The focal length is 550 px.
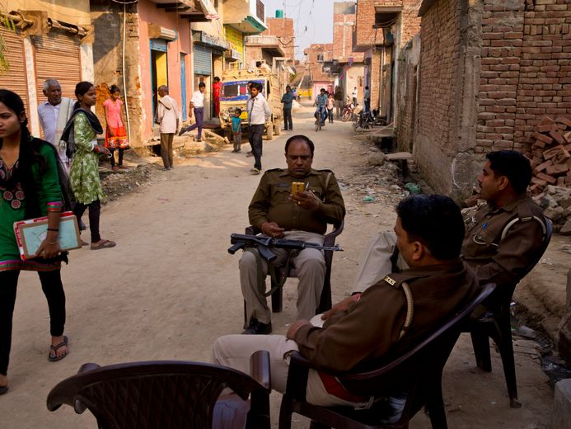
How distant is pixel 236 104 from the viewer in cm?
1736

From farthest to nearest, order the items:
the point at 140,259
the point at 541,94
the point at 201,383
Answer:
the point at 541,94
the point at 140,259
the point at 201,383

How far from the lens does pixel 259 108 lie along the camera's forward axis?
12.1 meters

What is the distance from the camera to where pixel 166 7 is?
16.3 m

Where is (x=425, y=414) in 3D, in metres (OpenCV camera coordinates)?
(0.75, 1.07, 2.94)

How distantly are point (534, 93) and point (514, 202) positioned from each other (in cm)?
495

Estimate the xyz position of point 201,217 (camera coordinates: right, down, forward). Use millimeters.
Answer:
(-1209, 42, 7877)

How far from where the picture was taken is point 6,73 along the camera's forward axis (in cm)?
933

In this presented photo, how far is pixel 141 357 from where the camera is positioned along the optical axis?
3596 millimetres

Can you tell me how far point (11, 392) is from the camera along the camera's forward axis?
315cm

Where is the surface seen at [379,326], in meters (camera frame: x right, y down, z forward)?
(0.33, 0.39, 1.92)

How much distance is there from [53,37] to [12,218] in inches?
355

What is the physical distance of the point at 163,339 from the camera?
12.7ft

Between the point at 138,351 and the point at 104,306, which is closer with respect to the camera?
the point at 138,351

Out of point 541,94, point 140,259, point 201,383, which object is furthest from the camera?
point 541,94

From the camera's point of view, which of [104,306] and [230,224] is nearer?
[104,306]

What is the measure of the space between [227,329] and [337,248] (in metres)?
1.06

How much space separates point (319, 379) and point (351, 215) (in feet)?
19.3

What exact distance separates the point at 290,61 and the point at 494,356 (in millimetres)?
56117

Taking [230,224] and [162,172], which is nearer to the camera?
[230,224]

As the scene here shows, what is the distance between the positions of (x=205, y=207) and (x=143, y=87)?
7.02 m

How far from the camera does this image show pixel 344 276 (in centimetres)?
534

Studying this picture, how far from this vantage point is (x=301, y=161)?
163 inches
